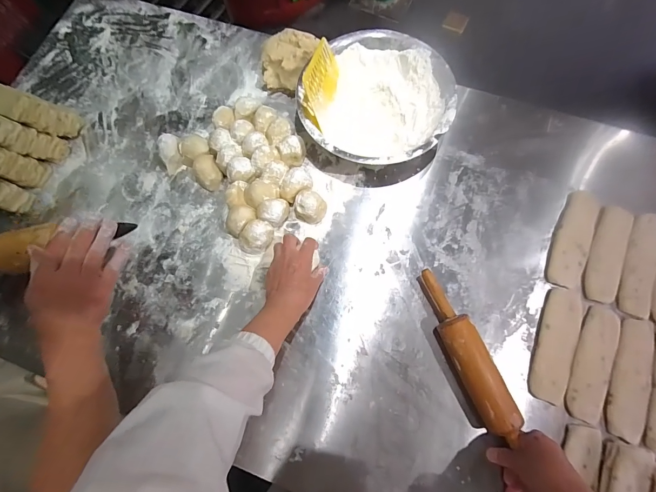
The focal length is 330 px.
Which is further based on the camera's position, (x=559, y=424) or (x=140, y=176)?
(x=140, y=176)

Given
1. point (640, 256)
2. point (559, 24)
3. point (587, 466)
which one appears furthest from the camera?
point (559, 24)

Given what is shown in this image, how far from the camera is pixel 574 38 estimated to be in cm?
167.3

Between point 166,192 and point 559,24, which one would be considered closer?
point 166,192

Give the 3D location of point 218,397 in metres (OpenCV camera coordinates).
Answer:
(-0.107, 0.148, 0.321)

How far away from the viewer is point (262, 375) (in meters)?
0.391

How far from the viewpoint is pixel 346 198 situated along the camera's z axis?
625 millimetres

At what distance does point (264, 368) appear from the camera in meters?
0.394

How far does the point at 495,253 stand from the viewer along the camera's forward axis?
1.927 feet

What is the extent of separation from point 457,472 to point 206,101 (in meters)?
0.814

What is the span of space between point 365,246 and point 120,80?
0.651m

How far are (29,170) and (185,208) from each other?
307 millimetres

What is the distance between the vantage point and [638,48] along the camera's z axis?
1.629m

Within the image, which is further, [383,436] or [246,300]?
[246,300]

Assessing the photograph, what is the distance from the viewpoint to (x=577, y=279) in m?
0.565

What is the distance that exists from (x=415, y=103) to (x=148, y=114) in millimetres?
551

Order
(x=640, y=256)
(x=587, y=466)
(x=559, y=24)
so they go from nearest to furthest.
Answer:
(x=587, y=466)
(x=640, y=256)
(x=559, y=24)

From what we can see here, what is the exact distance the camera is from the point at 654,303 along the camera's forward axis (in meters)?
0.551

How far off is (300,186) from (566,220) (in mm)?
479

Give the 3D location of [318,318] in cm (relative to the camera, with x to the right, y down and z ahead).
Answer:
(-1.7, 12.5, 56.3)

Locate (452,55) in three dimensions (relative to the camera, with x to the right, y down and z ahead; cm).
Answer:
(71.2, -108.5, 187.6)

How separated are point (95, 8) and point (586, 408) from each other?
128.9 centimetres

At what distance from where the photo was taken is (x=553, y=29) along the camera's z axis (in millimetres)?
1667
